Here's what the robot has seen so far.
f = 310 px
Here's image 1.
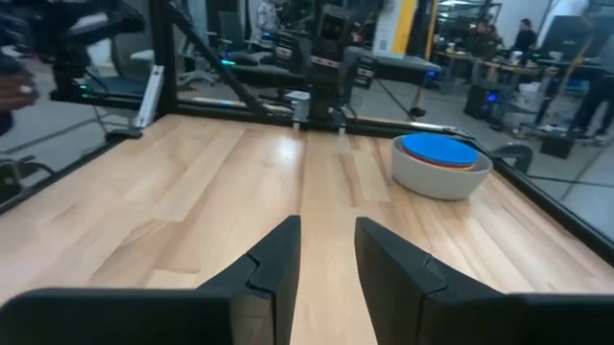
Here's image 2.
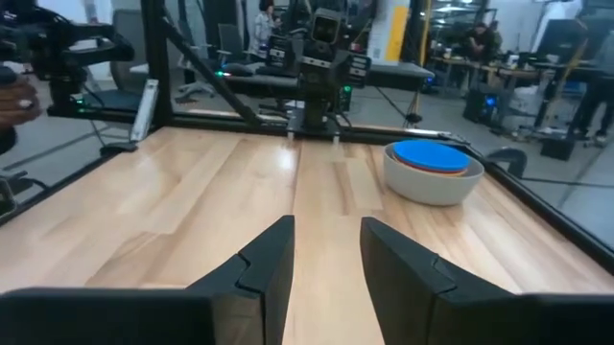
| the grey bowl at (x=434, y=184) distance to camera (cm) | 47 |
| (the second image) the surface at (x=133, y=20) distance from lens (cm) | 218 |
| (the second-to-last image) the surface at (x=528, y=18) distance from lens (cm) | 434 |
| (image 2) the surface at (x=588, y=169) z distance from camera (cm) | 331 |
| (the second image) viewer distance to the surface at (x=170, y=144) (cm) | 64 |
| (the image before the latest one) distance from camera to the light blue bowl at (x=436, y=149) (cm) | 50 |
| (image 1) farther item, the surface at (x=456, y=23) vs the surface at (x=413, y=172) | surface at (x=456, y=23) |
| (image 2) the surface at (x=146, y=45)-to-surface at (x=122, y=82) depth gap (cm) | 162 |
